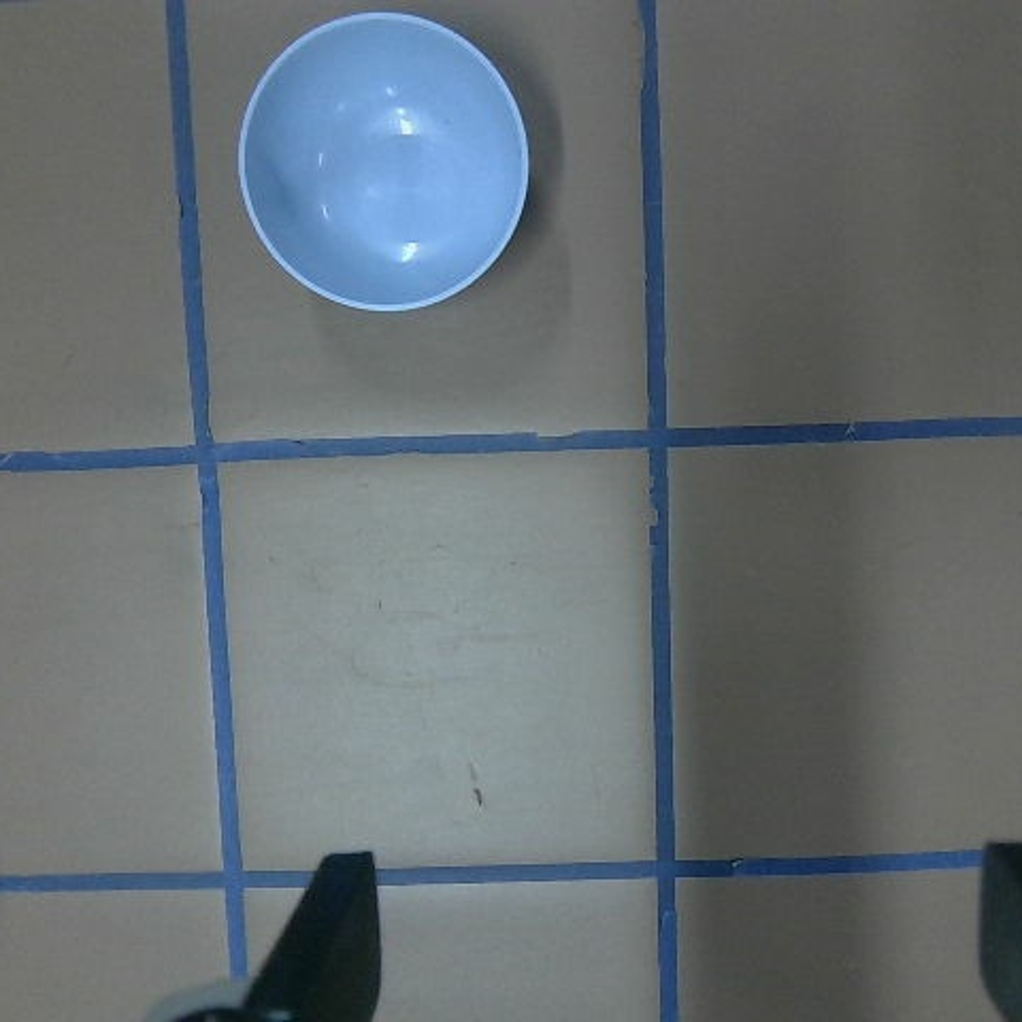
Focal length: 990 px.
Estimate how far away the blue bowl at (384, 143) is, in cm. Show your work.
Physical size ≈ 13.4 cm
Edges: (239, 161), (526, 161)
Size in pixels = 526 − 239 = 287 px
Distance from the camera = focal length × physical size / size in pixels = 990 × 13.4 / 287 = 46.2 cm
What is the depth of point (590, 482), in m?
0.530
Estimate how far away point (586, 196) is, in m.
0.514
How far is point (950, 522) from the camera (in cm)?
53.0
